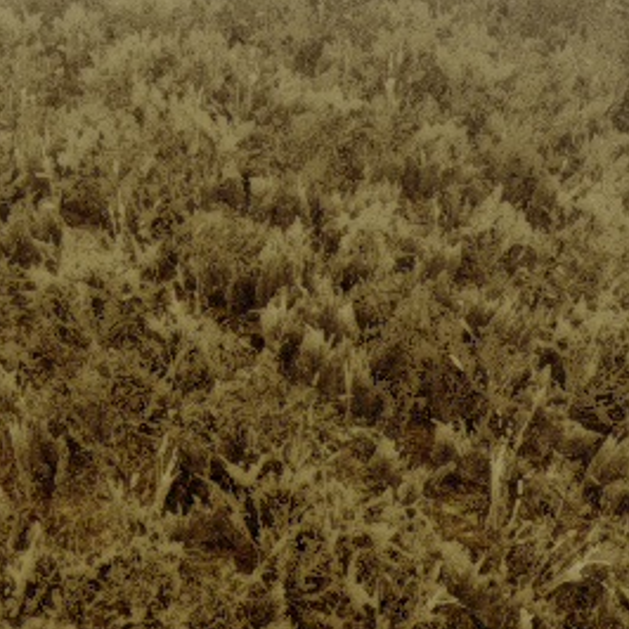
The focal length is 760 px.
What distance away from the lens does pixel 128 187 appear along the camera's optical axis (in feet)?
12.8

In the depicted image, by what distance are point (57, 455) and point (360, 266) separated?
1.92m

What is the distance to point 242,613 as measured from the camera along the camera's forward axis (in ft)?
10.1

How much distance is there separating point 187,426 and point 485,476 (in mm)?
1349

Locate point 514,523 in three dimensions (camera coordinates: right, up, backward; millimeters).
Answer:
(775, -831, -3518)

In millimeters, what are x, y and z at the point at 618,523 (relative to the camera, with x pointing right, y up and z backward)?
(1162, -801, -3500)

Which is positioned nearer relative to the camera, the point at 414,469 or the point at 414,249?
the point at 414,469

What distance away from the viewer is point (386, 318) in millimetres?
3930

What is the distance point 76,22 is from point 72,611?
15.3 feet

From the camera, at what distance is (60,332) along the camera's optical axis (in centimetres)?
391

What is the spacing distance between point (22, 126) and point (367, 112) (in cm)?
247

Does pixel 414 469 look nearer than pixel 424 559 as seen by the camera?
No

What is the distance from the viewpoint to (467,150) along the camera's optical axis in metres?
5.23

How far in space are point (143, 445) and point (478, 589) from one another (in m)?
1.47

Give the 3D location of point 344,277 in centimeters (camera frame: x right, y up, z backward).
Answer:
(14, 23, -450)

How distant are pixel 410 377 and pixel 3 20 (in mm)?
4040

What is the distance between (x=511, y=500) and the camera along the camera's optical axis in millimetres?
3670

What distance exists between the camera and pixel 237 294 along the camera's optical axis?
13.7 ft

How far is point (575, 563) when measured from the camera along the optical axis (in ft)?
10.1

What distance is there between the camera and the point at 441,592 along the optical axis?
2.72 m

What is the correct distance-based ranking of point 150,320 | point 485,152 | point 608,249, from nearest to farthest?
point 150,320
point 608,249
point 485,152

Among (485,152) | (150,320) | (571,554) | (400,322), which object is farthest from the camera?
(485,152)

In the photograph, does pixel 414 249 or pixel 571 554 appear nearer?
pixel 571 554
